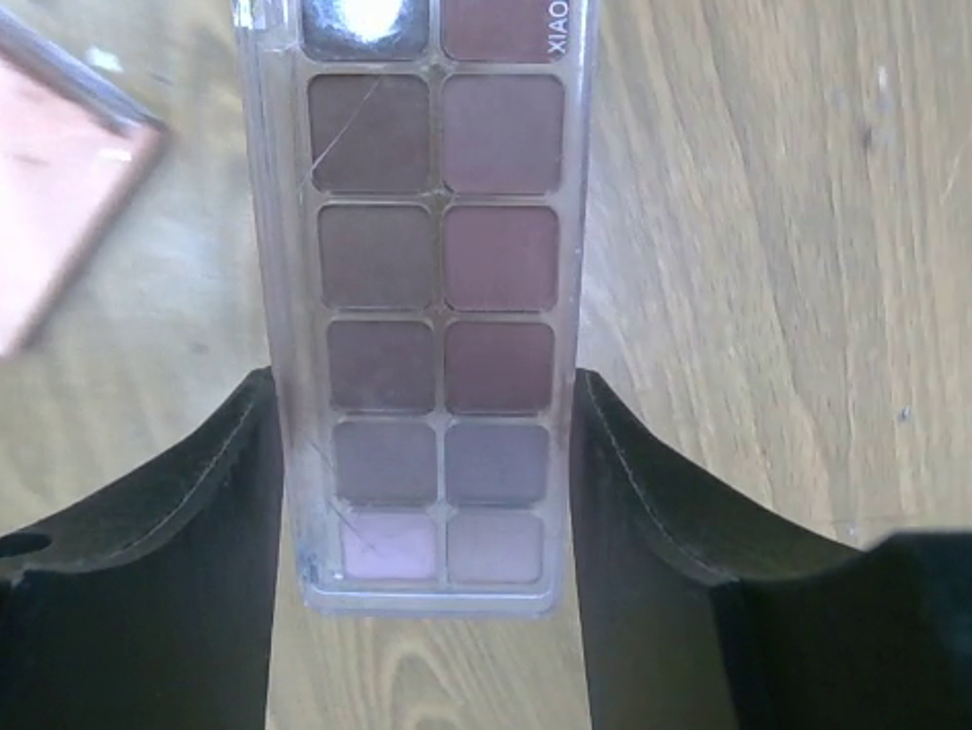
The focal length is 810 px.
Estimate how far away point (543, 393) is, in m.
0.139
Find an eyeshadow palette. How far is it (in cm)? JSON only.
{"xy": [422, 157], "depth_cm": 12.4}
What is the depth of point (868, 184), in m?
0.213
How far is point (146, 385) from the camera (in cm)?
20.5
